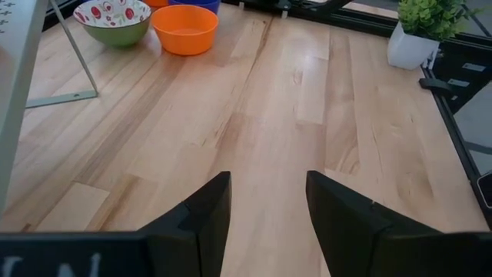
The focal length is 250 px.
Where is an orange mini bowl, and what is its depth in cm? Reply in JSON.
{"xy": [185, 23], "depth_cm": 50.0}
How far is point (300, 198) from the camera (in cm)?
29.4
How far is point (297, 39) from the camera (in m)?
0.55
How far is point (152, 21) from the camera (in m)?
0.44
